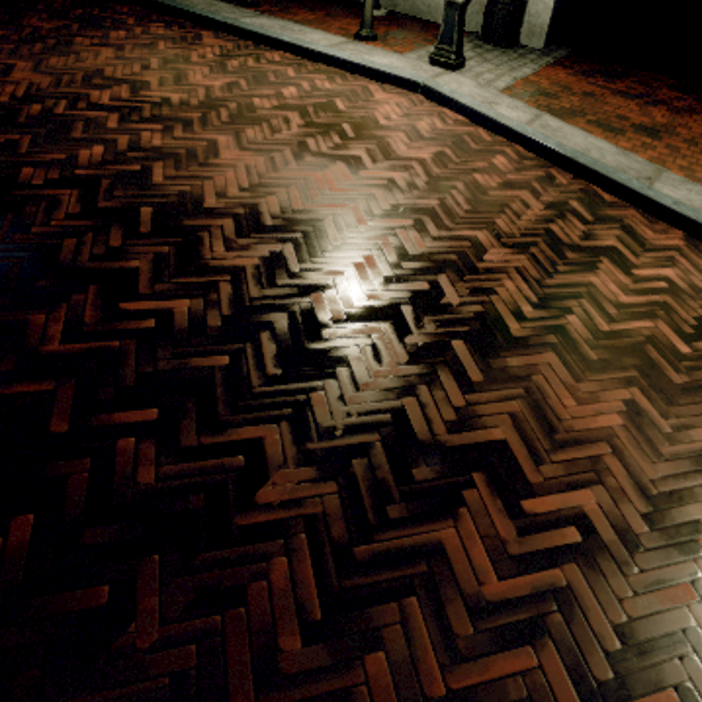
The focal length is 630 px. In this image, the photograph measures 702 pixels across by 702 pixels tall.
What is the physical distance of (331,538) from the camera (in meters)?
2.59

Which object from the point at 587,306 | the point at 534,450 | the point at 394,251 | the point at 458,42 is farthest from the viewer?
the point at 458,42

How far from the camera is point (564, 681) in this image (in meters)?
2.19

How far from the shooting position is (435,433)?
10.0 ft

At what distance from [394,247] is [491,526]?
2297 mm

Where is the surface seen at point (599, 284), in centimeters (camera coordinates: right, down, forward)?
(177, -47, 423)

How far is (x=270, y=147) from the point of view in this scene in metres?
5.53

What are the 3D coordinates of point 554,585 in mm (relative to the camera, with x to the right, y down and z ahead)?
(814, 927, 2467)

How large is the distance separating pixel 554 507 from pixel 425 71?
6303 mm

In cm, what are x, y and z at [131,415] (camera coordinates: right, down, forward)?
(-97, 28, 304)

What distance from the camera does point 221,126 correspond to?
5.80 m

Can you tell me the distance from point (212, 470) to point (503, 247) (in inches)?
108

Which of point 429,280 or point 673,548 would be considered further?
point 429,280

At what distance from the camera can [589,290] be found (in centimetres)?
416

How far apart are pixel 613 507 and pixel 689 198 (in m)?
3.74

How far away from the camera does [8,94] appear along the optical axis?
5857mm

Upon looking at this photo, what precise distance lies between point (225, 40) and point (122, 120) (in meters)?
3.09

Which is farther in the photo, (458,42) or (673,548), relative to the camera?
(458,42)

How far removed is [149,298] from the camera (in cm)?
373

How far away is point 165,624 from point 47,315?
6.28 feet

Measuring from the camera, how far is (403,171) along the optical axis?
17.8 feet

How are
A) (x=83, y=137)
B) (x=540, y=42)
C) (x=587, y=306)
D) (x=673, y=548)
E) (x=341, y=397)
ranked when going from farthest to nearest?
(x=540, y=42) → (x=83, y=137) → (x=587, y=306) → (x=341, y=397) → (x=673, y=548)

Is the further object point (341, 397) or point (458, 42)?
point (458, 42)
